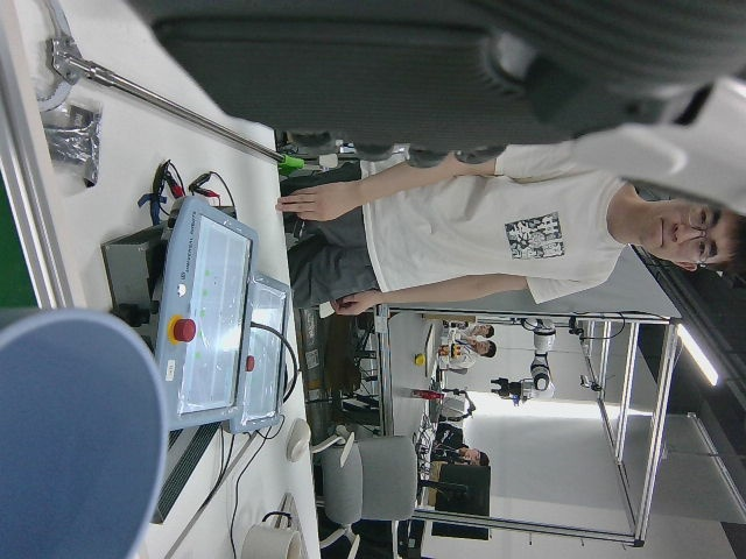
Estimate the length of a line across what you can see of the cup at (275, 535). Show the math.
Real span ~ 9.8 cm
Edges: (247, 535), (300, 535)
Span in the image = 300 - 247 = 53 px
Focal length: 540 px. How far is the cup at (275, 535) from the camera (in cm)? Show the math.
Depth = focal length * real span / span in the image = 540 * 9.8 / 53 = 99.8 cm
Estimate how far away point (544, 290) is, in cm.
127.6
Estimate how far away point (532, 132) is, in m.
0.099
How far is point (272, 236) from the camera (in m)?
1.113
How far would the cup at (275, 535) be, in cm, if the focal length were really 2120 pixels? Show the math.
Depth = focal length * real span / span in the image = 2120 * 9.8 / 53 = 392.0 cm
